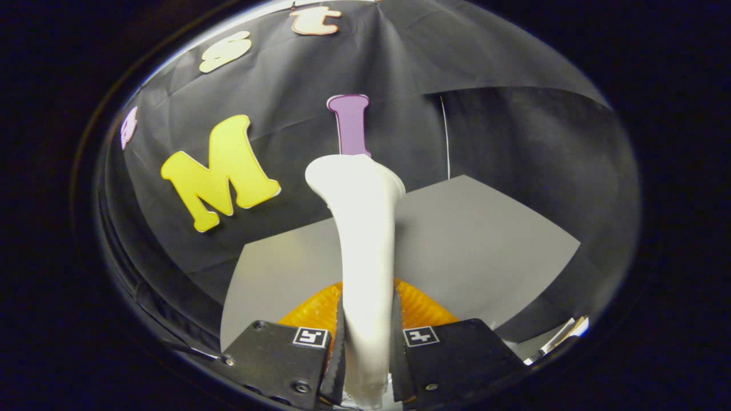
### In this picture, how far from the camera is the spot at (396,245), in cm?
27 cm

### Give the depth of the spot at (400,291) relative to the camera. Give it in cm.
12 cm

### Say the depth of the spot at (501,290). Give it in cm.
16 cm

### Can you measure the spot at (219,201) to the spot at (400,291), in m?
0.56 m

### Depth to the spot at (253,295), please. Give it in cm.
22 cm

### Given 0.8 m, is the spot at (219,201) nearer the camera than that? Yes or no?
Yes

